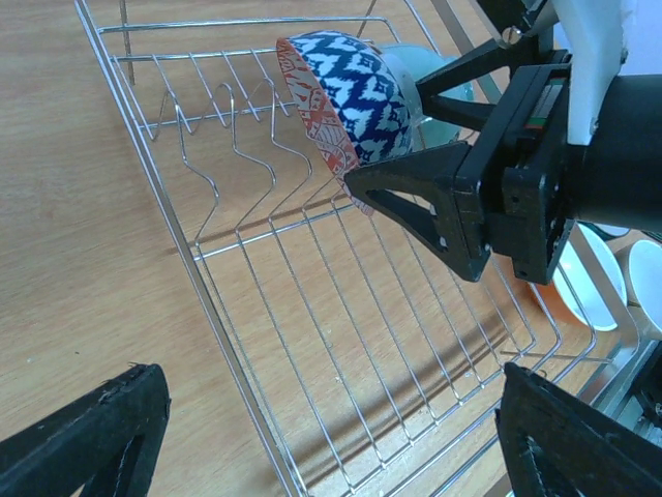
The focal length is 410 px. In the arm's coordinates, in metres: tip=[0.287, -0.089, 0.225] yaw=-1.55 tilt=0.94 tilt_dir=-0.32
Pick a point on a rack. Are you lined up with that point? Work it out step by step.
Rack: at (366, 356)
Going straight down, the gripper lands at: (199, 407)
Offset right in the picture: about 0.133 m
Offset up in the picture: about 0.044 m
Picture right, in the arm's axes = (cos(yaw), sin(yaw)) = (cos(-1.55), sin(-1.55)) = (0.021, -1.000)
Picture up, in the arm's axes = (-sin(yaw), cos(yaw)) = (1.000, 0.021)
Move = offset right * picture right + offset up * picture up = 0.133 * (0.021, -1.000) + 0.044 * (1.000, 0.021) = (0.047, -0.132) m
Goal = tip + move = (0.287, -0.089) + (0.047, -0.132) = (0.334, -0.221) m
Distance to move = sqrt(0.047^2 + (-0.132)^2) = 0.140 m
Lined up (within 0.02 m)? 0.140 >= 0.02, so no
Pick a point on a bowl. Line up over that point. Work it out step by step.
Bowl: at (557, 295)
Going straight down, the gripper lands at: (199, 407)
Offset right in the picture: about 0.341 m
Offset up in the picture: about 0.116 m
Picture right, in the arm's axes = (cos(yaw), sin(yaw)) = (cos(-1.55), sin(-1.55)) = (0.021, -1.000)
Picture up, in the arm's axes = (-sin(yaw), cos(yaw)) = (1.000, 0.021)
Move = offset right * picture right + offset up * picture up = 0.341 * (0.021, -1.000) + 0.116 * (1.000, 0.021) = (0.123, -0.339) m
Goal = tip + move = (0.287, -0.089) + (0.123, -0.339) = (0.410, -0.428) m
Distance to move = sqrt(0.123^2 + (-0.339)^2) = 0.361 m
Lined up to begin with (within 0.02 m)? 0.361 >= 0.02, so no
